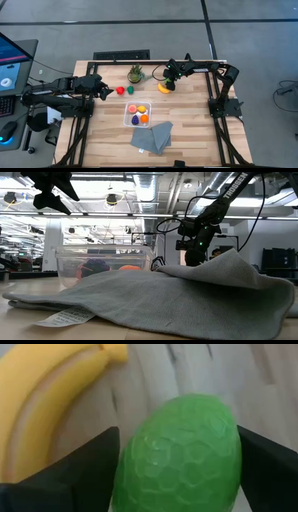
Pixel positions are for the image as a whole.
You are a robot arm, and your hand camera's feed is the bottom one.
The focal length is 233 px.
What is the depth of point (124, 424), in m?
0.12
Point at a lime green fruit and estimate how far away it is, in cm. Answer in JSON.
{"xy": [178, 457], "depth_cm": 7.6}
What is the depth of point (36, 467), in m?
0.10
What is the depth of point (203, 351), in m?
0.13
